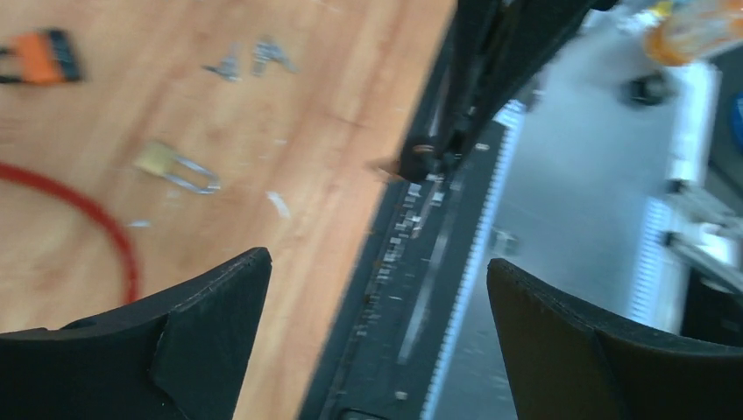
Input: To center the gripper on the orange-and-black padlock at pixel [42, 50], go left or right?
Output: Left.
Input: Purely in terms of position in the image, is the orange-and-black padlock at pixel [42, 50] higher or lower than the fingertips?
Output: Higher.
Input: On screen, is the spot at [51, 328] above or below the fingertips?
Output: Below.
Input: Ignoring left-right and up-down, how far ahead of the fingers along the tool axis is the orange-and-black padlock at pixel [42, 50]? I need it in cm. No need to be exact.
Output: 25 centimeters.
